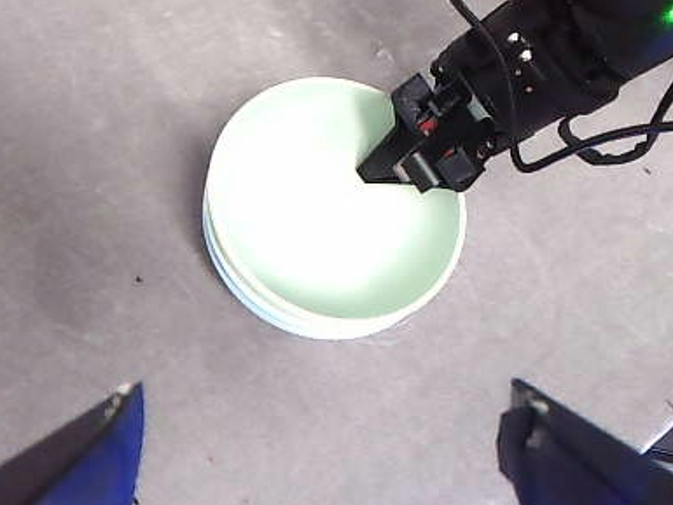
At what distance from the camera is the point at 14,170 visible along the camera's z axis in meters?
0.468

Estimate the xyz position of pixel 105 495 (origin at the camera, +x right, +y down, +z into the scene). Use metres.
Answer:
(-0.032, 0.033, 0.108)

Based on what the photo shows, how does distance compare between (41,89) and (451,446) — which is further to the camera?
(41,89)

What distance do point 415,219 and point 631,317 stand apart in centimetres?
17.2

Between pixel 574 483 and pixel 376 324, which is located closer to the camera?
pixel 574 483

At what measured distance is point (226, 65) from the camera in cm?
52.5

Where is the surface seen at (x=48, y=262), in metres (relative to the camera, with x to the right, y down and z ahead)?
(-0.164, 0.006, 0.451)

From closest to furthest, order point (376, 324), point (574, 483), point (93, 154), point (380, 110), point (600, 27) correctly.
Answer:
1. point (574, 483)
2. point (600, 27)
3. point (376, 324)
4. point (380, 110)
5. point (93, 154)

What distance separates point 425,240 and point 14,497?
347 mm

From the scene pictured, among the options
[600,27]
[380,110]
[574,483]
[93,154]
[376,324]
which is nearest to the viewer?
[574,483]

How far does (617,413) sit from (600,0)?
10.44 inches

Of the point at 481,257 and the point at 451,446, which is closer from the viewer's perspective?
the point at 451,446

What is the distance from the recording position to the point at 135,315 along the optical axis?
0.449m

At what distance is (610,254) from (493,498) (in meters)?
0.181

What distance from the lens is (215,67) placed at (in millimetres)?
523

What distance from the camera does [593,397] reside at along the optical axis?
1.579ft

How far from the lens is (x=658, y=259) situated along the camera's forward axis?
0.527 m

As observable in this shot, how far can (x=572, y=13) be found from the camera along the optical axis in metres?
0.327

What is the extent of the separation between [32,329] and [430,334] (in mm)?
228

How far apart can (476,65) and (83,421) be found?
0.977 ft

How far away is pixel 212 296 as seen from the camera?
461 millimetres

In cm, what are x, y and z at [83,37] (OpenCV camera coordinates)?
(-16.4, -13.9, 51.2)

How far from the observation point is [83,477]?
0.331ft
